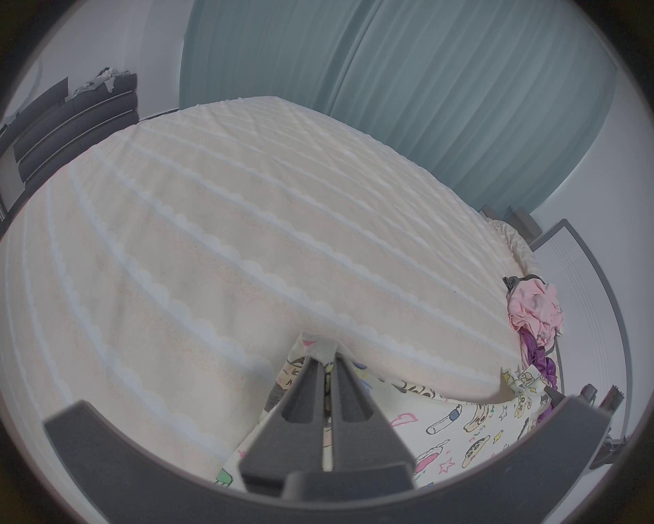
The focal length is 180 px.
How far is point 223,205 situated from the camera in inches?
8.37

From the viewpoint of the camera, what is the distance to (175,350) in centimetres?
11.1

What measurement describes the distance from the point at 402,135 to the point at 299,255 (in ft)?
3.93

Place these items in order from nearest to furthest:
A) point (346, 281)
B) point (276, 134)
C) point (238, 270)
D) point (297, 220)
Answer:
point (238, 270)
point (346, 281)
point (297, 220)
point (276, 134)

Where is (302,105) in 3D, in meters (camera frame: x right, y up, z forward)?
(-0.154, 1.063, 0.955)

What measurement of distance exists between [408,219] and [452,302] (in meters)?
0.20

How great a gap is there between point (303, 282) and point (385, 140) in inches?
47.84

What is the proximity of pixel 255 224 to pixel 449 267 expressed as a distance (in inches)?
14.66

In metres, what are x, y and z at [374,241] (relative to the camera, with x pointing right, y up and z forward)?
(0.080, 0.033, 0.279)

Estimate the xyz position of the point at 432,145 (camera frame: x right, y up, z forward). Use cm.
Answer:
(69.3, 74.9, 90.5)

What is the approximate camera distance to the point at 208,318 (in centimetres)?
13.7

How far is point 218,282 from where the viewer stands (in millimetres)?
159

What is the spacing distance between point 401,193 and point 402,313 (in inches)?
14.11

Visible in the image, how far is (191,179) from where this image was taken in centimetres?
21.8

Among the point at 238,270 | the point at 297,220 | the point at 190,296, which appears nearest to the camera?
the point at 190,296

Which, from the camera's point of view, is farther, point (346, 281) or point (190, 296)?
point (346, 281)

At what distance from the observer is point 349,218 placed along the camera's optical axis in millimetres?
288

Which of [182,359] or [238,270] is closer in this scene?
[182,359]

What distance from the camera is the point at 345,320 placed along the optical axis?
0.608 feet

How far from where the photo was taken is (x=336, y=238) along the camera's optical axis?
0.25 meters

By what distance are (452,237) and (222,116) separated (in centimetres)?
76.5

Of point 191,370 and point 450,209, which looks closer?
point 191,370

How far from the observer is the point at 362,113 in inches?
35.94
